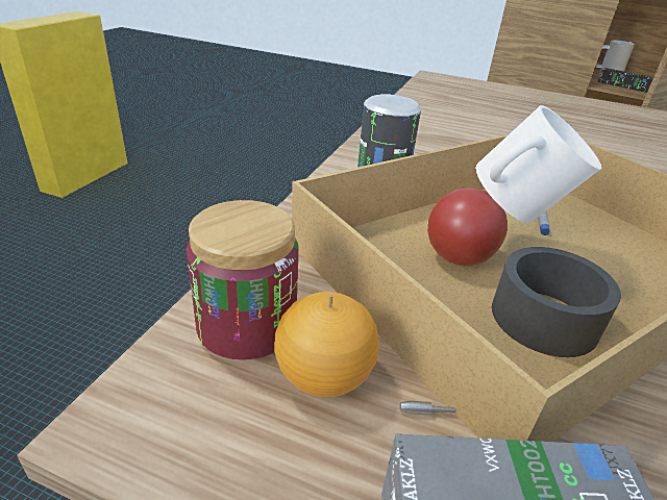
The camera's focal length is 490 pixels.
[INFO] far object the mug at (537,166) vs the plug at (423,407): mug
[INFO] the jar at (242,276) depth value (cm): 33.2
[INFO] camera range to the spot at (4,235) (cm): 210.0
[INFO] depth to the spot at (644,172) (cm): 57.5
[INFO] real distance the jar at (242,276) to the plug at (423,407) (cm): 15.9
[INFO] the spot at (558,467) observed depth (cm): 25.5
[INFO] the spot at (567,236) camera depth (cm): 56.8
